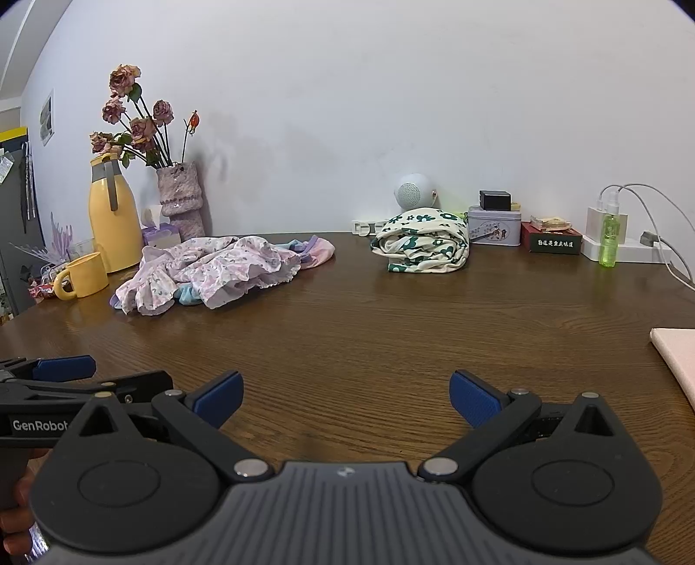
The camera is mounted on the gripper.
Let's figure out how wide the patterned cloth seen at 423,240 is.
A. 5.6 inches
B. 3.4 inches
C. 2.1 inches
A. 5.6 inches
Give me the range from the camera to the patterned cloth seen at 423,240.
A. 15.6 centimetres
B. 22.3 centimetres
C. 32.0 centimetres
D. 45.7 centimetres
D. 45.7 centimetres
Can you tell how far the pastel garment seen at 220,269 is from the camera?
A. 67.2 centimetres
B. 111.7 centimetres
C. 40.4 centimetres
C. 40.4 centimetres
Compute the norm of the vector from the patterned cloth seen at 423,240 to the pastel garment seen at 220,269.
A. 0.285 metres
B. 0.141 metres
A. 0.285 metres
